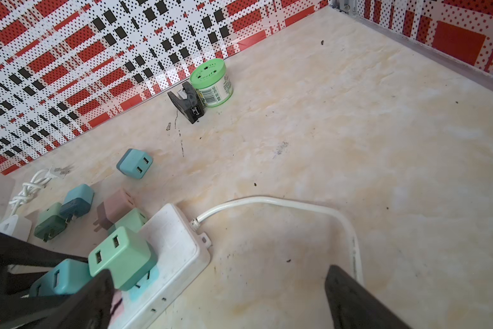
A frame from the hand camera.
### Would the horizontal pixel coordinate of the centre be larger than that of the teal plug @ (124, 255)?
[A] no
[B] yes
[B]

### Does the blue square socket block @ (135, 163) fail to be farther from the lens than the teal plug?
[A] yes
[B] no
[B]

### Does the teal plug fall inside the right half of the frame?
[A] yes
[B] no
[B]

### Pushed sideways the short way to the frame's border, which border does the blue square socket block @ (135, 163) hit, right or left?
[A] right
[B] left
[B]

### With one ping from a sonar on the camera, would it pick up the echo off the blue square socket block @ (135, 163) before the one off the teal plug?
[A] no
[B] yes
[A]

